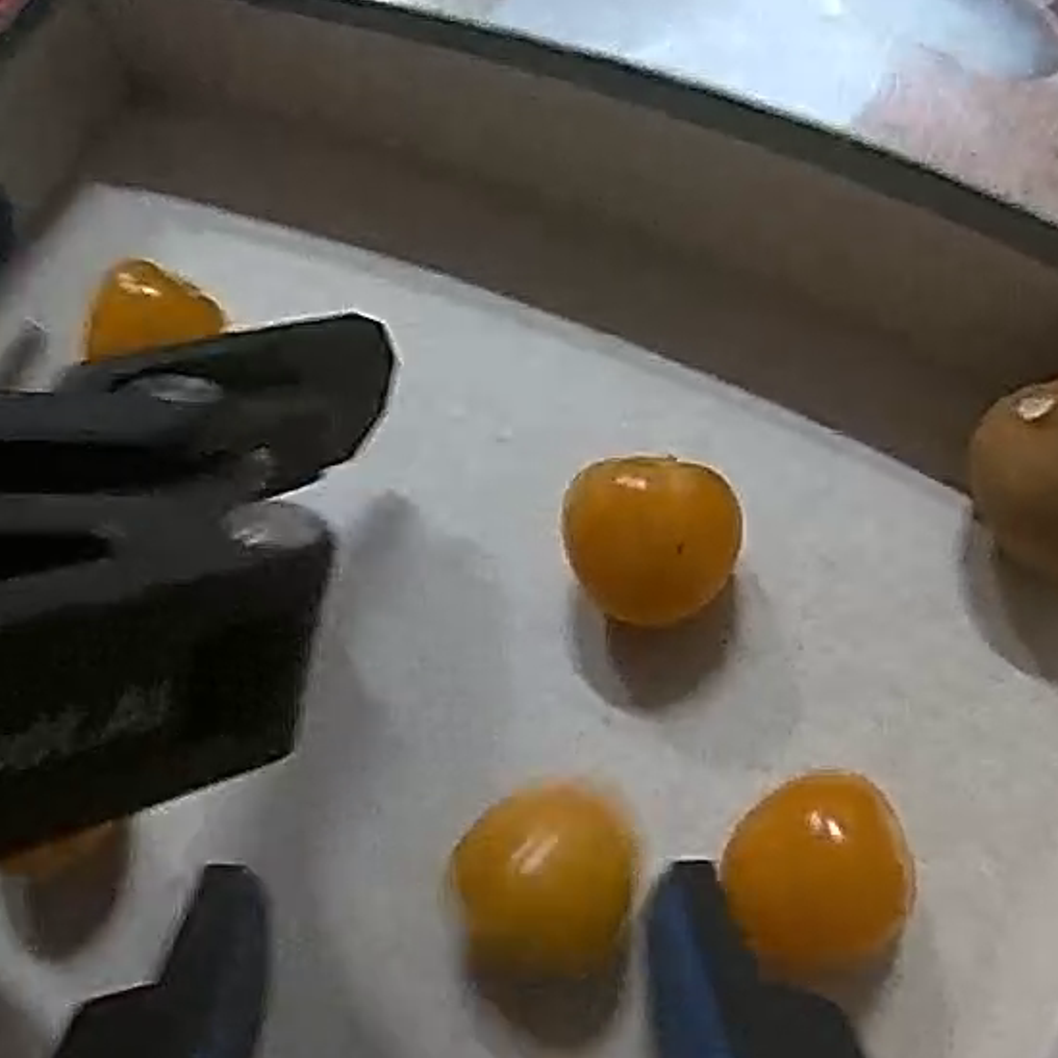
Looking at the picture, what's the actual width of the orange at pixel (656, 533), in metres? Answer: 0.021 metres
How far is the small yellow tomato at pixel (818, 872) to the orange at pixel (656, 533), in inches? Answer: 1.7 inches
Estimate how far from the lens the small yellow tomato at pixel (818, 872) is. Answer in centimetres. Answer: 11.8 centimetres
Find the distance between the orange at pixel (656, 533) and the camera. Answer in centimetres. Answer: 13.3 centimetres
